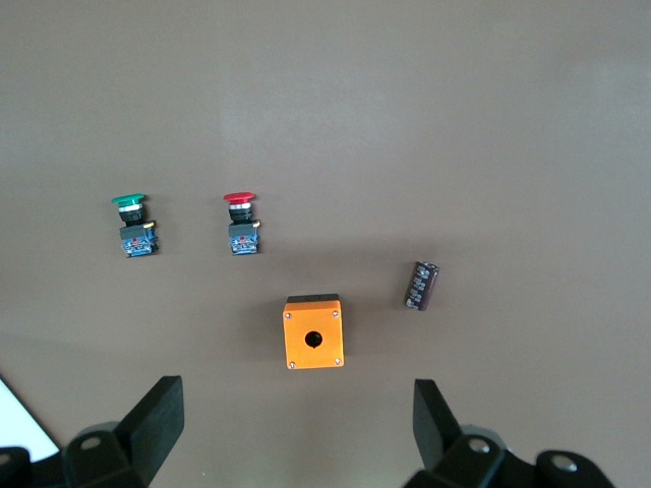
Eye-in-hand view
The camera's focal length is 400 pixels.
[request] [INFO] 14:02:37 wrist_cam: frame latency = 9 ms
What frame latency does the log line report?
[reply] 9 ms
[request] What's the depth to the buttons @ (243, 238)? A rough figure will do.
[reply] approximately 50 centimeters
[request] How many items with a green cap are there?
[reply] There is one item with a green cap.
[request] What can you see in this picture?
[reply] Two push-button switches, an orange box with a hole in it and a small dark cylinder lie spread out on a plain grey surface, with black gripper fingers at the bottom edge.
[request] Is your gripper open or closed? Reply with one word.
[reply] Open
